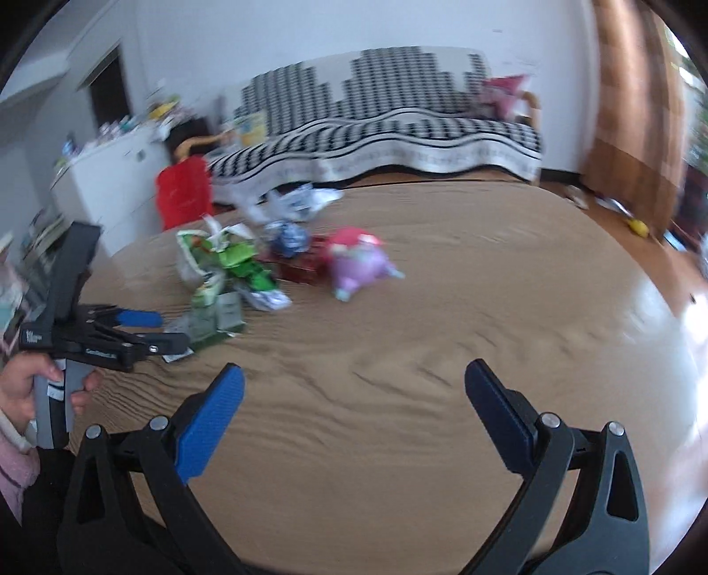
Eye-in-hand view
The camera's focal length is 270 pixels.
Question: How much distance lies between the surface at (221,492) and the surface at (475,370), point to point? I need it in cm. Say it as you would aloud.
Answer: eighteen centimetres

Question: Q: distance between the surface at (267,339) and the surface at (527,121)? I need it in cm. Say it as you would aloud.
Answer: one hundred twenty-eight centimetres

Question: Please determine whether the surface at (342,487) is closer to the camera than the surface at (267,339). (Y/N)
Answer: Y

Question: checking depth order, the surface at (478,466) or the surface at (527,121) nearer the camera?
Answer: the surface at (478,466)

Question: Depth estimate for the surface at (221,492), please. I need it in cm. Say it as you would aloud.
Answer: thirteen centimetres

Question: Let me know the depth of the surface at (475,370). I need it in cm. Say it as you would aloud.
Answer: ten centimetres

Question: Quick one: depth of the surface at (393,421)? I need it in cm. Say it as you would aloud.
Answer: seventeen centimetres

